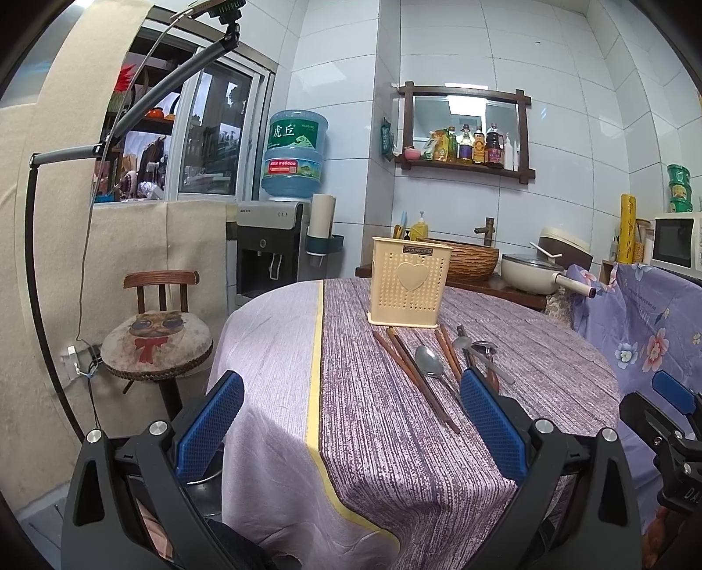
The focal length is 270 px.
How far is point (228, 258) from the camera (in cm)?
108.1
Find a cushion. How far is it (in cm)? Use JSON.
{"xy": [154, 345], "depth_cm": 48.8}
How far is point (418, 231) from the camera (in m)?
1.34
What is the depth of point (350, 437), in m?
0.21
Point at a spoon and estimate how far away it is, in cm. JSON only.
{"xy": [430, 365], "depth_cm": 32.5}
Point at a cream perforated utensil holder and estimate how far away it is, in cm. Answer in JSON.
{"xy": [408, 282], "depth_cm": 45.9}
